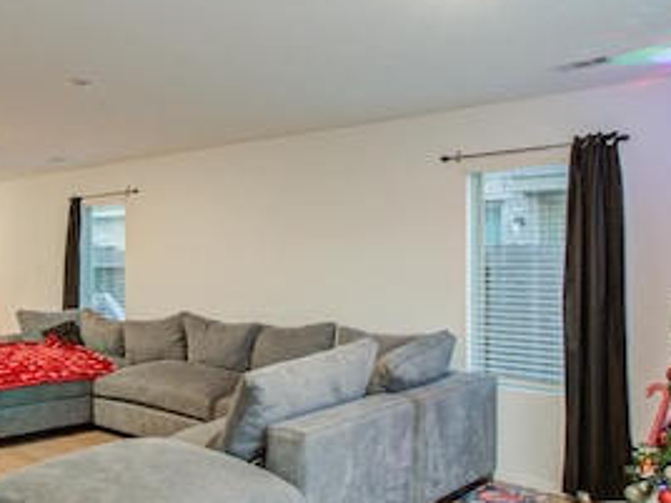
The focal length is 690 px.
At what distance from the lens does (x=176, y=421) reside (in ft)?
16.5

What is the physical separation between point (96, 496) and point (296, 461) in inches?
35.4

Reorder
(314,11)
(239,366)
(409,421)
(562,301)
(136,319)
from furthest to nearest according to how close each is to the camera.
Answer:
(136,319)
(239,366)
(562,301)
(409,421)
(314,11)

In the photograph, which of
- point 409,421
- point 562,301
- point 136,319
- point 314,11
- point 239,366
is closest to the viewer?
point 314,11

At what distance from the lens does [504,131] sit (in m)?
4.80

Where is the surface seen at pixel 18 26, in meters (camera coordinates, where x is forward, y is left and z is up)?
(2.82, 1.37, 0.98)

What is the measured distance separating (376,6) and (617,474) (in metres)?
3.03

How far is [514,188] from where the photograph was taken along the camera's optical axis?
4893 millimetres

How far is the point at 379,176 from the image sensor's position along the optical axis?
5.30m

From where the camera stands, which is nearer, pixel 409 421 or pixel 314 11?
pixel 314 11

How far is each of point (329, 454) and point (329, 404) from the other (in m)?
0.38

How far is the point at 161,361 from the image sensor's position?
19.7ft

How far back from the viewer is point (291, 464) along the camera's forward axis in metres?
3.05

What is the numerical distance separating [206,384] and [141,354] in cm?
131

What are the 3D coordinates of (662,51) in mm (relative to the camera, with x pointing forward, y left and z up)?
(3789, -1542, 975)

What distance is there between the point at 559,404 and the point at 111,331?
13.2 ft

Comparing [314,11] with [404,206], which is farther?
[404,206]

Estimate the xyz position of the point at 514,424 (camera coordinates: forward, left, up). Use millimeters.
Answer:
(4766, -1102, -1122)

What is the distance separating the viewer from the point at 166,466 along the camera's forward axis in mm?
2819

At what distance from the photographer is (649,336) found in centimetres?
436

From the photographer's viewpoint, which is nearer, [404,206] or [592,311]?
[592,311]

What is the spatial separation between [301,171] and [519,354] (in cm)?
216

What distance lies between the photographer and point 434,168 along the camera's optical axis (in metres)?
5.05
